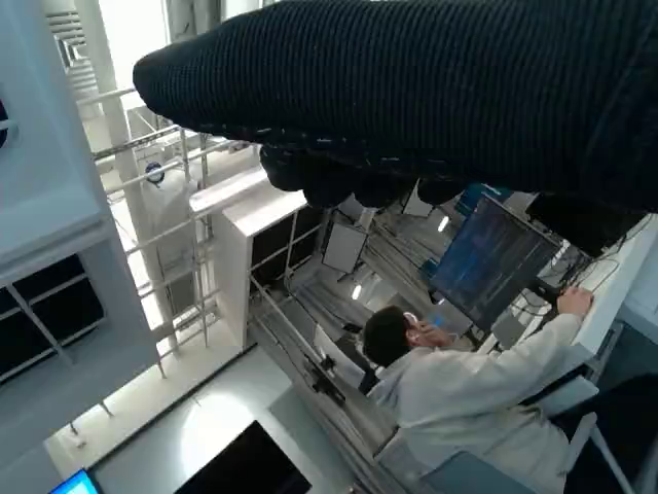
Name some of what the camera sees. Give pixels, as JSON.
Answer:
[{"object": "seated person", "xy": [452, 391]}]

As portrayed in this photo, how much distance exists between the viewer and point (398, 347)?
1.284m
